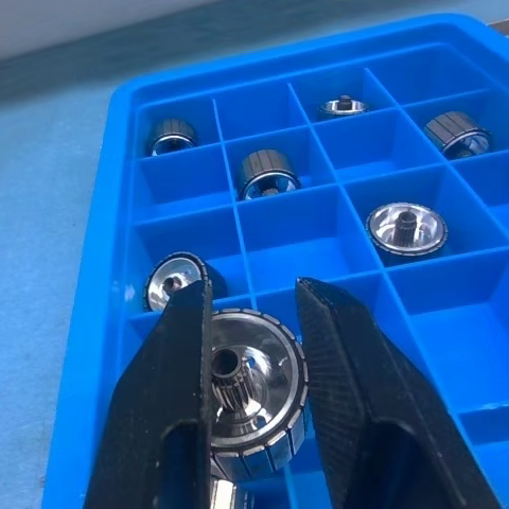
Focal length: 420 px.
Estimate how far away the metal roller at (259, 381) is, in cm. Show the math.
Real span ≈ 4.1 cm
Edge pixels: (259, 313), (259, 476)
Span in pixels = 476 − 313 = 163 px
Depth = focal length × real span / span in pixels = 420 × 4.1 / 163 = 10.6 cm
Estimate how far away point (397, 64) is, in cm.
25.9
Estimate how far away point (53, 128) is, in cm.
37.5
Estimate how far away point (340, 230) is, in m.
0.20
